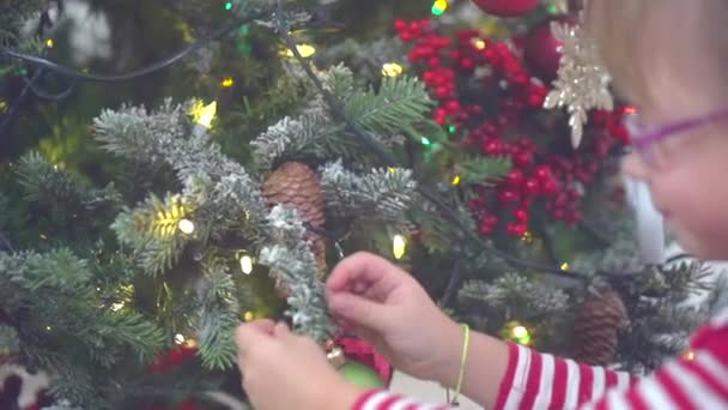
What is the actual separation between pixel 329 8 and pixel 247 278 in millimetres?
255

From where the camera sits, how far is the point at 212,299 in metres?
0.70

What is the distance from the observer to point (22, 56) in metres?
0.72

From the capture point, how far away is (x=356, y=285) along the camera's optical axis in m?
0.66

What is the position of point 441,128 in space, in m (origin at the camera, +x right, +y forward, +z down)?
(0.06, 0.83, -0.06)

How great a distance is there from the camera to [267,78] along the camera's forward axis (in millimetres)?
826

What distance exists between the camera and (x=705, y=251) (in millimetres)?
554

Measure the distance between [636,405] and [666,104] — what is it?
15 centimetres

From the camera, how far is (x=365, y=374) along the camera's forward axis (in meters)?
0.70

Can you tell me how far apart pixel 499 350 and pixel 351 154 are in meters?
0.18

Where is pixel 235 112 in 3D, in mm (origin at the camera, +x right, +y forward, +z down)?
(-99, 806, -71)

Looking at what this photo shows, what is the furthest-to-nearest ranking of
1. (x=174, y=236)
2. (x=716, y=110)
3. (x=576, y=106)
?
(x=576, y=106) > (x=174, y=236) > (x=716, y=110)

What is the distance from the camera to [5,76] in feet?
2.59

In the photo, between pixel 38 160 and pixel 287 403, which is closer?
pixel 287 403

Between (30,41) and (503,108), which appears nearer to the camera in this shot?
(30,41)

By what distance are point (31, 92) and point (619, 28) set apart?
462 millimetres

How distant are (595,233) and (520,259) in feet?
0.66

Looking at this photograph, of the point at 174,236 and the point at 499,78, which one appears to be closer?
the point at 174,236

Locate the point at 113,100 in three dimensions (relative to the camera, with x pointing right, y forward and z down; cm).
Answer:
(-21, 86, -9)

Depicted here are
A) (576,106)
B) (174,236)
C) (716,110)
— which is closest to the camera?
(716,110)

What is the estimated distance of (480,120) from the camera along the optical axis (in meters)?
0.96

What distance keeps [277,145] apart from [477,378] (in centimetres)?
21

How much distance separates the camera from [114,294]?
0.70 metres
